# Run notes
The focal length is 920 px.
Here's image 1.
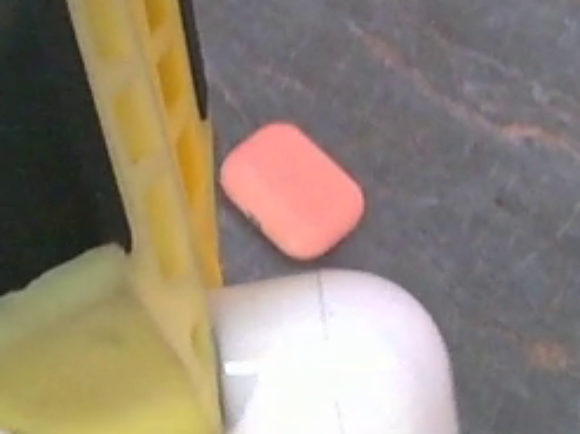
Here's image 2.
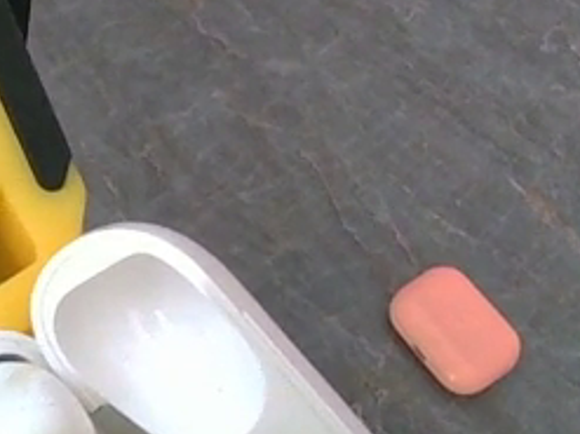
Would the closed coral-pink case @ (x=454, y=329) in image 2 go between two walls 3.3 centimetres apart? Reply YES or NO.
NO
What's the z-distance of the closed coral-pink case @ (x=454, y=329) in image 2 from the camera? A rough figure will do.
42 centimetres
